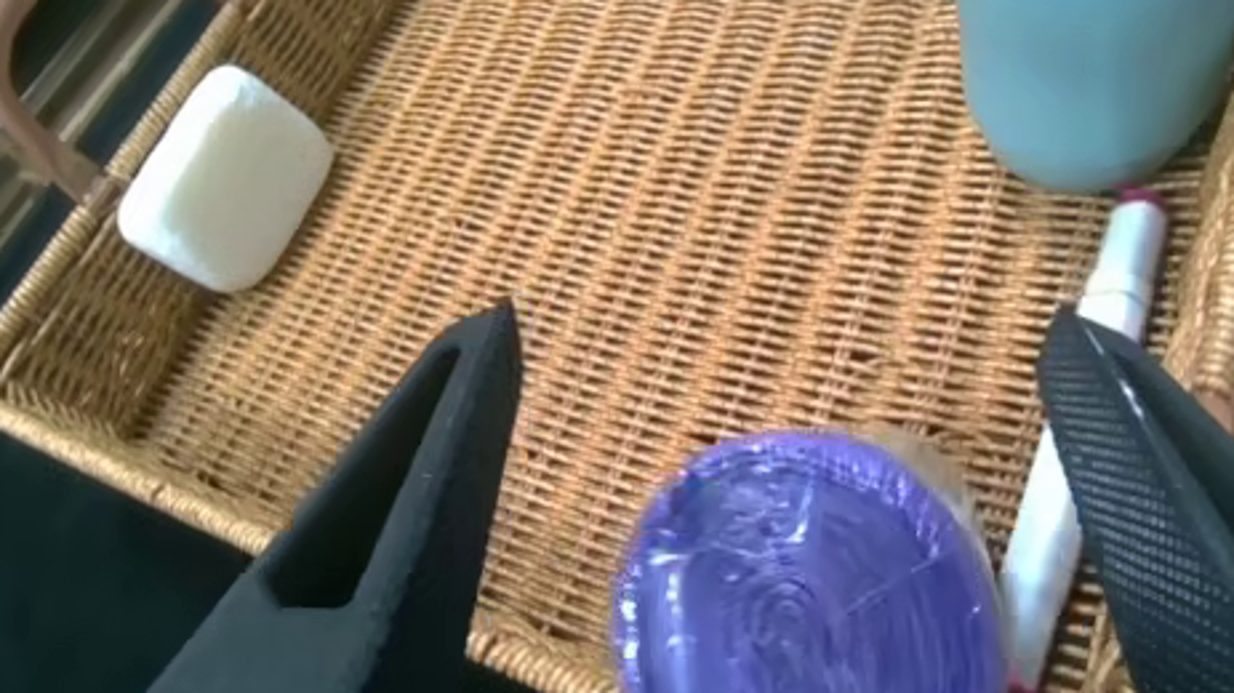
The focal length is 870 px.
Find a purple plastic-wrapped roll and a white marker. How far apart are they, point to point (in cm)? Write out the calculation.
Purple plastic-wrapped roll: pixel (806, 611), depth ≈ 13.8 cm
White marker: pixel (1043, 558), depth ≈ 21.9 cm
Difference in the image plane ≈ 6.9 cm
Depth difference = 21.9 − 13.8 = 8.1 cm
Straight-line distance = √(difference in the image plane² + depth difference²) = √(6.9² + 8.1²) = 10.6 cm
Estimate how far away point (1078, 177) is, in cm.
25.2
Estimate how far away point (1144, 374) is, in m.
0.107
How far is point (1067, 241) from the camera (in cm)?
26.6
